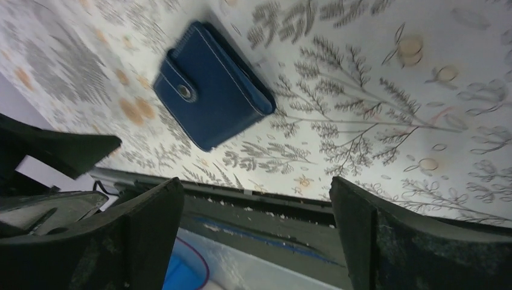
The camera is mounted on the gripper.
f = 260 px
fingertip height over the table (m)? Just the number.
0.056
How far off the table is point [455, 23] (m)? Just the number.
0.000
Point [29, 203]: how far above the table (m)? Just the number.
0.136
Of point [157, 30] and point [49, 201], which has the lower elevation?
point [157, 30]
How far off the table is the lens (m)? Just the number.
0.131
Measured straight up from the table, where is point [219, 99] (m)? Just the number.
0.018
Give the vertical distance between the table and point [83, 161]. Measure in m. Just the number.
0.076
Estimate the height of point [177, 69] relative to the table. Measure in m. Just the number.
0.018
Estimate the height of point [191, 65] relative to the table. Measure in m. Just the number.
0.018
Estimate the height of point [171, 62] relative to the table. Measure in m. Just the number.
0.018
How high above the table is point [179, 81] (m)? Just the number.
0.020
